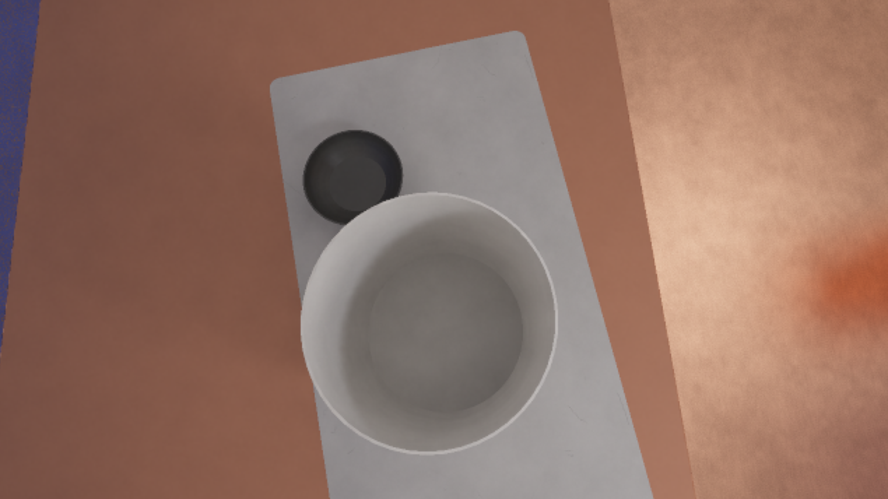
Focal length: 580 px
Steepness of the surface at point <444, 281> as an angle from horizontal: 0°
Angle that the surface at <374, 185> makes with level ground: 0°
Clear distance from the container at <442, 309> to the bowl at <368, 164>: 4.2 cm
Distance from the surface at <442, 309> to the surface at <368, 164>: 14.9 cm
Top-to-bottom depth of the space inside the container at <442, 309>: 19.4 cm
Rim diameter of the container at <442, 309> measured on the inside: 13.5 cm
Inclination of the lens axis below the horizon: 80°
